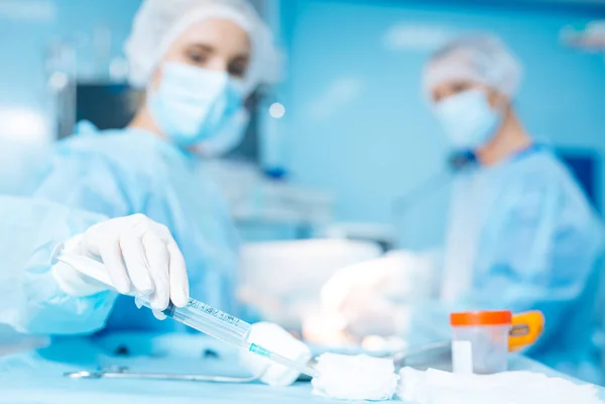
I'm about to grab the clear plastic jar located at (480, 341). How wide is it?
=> roughly 0.061 m
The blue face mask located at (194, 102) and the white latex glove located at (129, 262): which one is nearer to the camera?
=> the white latex glove
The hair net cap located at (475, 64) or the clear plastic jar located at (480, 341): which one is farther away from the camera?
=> the hair net cap
